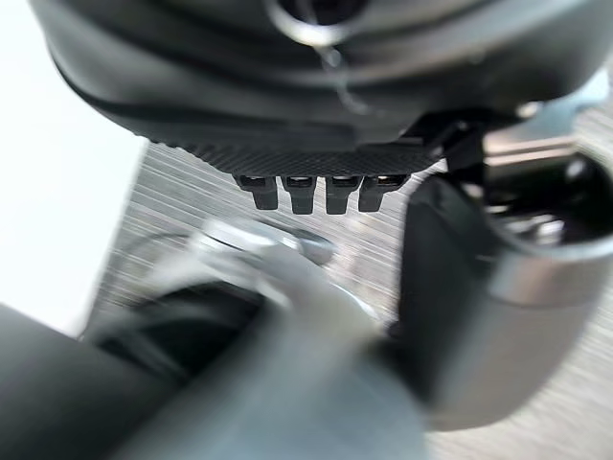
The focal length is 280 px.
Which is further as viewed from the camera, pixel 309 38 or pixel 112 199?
pixel 112 199

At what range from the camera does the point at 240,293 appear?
100 mm

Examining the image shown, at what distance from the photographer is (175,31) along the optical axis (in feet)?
0.120

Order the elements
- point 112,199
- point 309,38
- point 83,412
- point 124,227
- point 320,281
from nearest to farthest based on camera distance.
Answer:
point 309,38 → point 83,412 → point 320,281 → point 112,199 → point 124,227

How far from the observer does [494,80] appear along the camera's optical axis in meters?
0.040

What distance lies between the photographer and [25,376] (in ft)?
0.232

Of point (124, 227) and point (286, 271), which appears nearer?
point (286, 271)

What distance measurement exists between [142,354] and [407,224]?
69 mm

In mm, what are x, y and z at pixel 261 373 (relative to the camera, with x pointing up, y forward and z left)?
(-32, 71, 14)

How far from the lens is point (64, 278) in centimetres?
56.3

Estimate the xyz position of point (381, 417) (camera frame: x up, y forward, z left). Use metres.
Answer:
(-0.046, 0.077, -0.017)

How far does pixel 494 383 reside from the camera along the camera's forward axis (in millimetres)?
66

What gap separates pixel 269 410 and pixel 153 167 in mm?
744

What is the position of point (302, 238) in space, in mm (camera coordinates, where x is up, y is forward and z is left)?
(14, 687, 41)

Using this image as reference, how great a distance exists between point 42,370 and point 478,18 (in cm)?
11.9

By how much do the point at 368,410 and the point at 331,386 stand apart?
0.012 m

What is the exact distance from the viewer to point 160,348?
0.226 ft

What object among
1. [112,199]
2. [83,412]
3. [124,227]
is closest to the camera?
[83,412]

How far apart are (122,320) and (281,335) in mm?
42

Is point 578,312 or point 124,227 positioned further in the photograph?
point 124,227

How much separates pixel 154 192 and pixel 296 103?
753mm

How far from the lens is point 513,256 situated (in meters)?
0.045

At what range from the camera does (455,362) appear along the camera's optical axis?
0.064 meters
